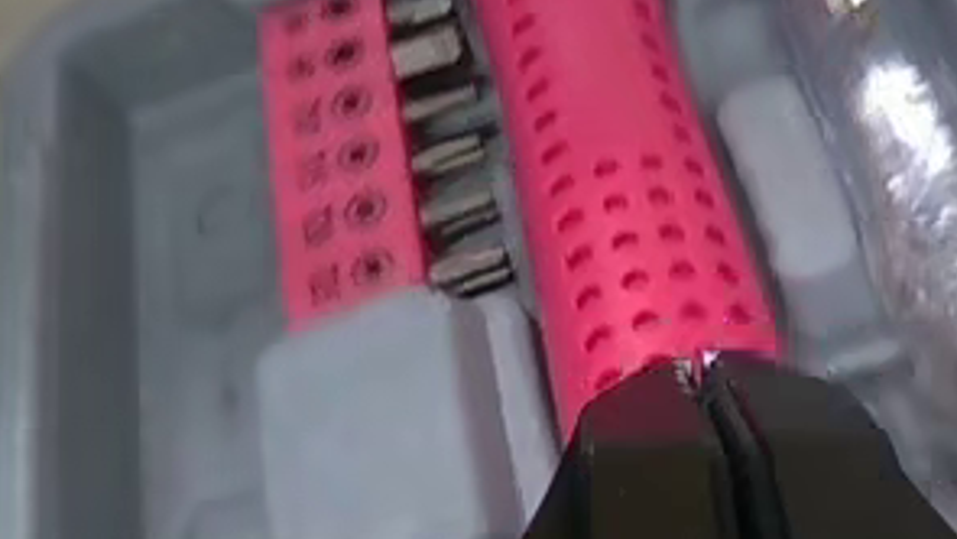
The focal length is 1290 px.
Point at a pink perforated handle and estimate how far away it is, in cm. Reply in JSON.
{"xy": [643, 264], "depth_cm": 12.1}
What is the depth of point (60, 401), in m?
0.134
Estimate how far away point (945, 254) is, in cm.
11.9
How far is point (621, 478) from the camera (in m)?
0.073
